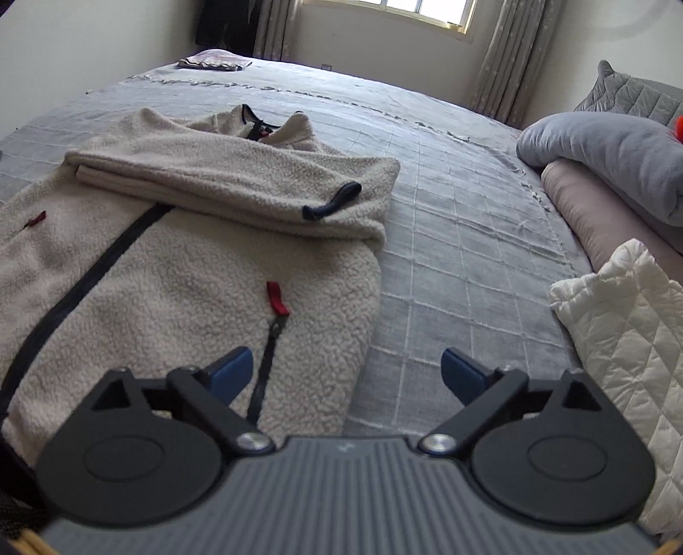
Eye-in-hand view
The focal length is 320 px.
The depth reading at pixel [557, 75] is 148.4 cm.
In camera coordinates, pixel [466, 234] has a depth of 44.1 cm.
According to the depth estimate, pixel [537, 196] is 64.1 cm from the camera.
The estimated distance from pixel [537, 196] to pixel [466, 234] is 36.6 cm.
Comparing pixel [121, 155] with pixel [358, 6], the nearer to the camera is pixel [121, 155].
